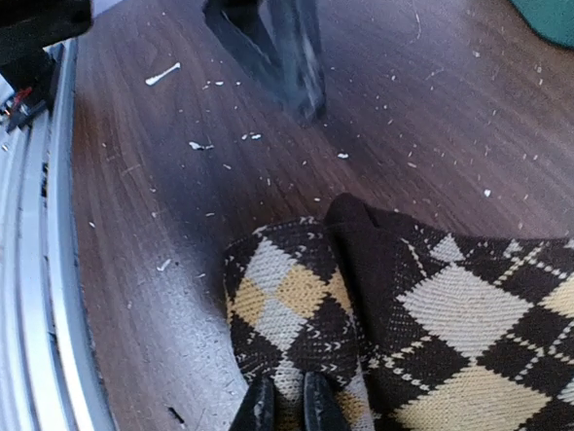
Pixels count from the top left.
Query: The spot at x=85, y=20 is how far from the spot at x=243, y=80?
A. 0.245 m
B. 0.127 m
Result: B
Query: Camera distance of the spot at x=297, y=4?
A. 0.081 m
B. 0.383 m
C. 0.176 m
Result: A
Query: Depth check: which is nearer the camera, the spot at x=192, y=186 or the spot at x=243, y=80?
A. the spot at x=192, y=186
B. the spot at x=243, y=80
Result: A
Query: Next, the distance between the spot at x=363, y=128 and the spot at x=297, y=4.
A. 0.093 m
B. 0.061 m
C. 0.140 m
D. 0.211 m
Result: A
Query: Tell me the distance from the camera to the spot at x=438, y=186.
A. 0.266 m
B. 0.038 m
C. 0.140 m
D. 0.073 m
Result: C
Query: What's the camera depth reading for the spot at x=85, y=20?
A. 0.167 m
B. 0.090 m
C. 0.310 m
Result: B
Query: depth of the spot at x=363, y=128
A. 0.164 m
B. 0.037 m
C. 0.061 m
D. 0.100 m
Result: A
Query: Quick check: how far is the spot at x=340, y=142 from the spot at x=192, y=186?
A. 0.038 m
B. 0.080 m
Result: B
